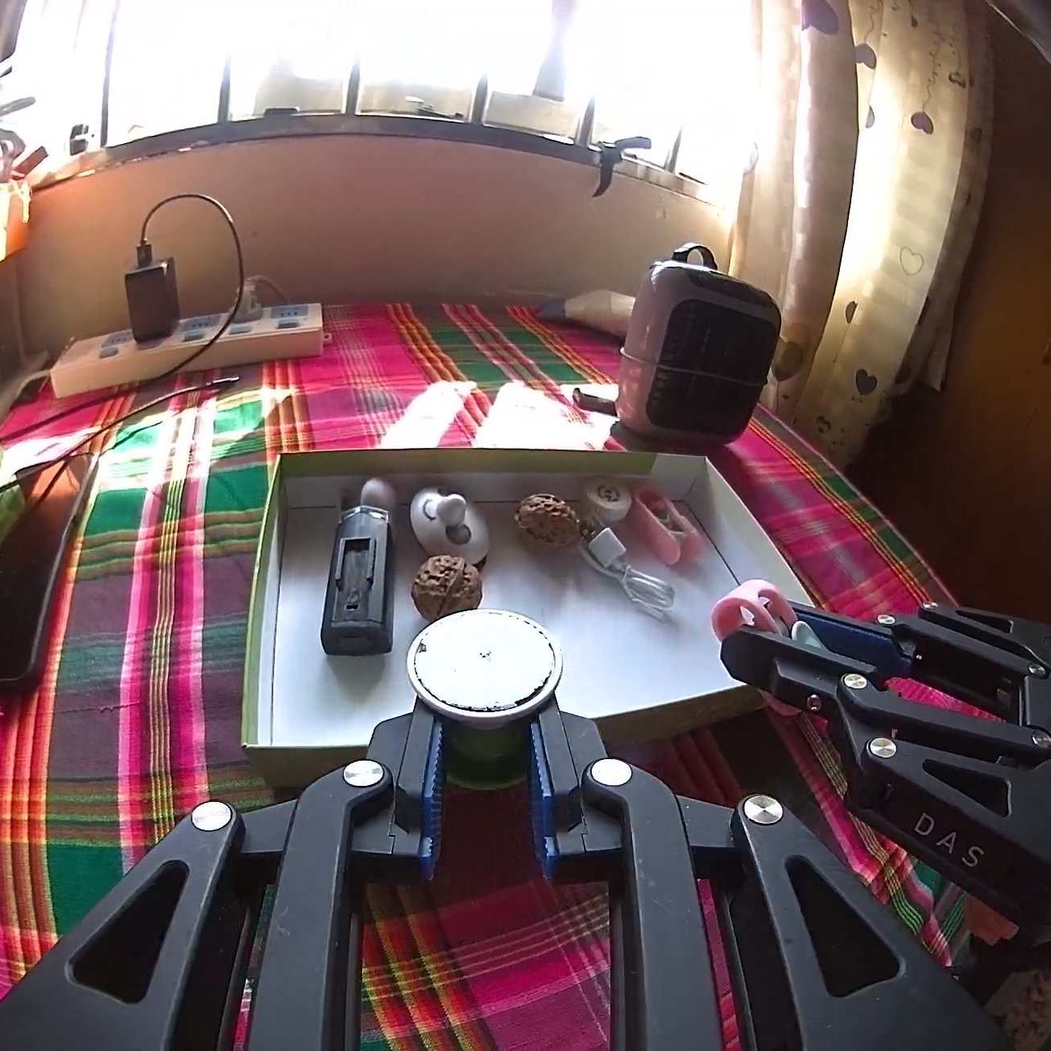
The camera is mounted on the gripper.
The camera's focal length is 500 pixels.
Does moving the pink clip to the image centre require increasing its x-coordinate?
no
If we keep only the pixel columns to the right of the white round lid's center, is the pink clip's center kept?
yes
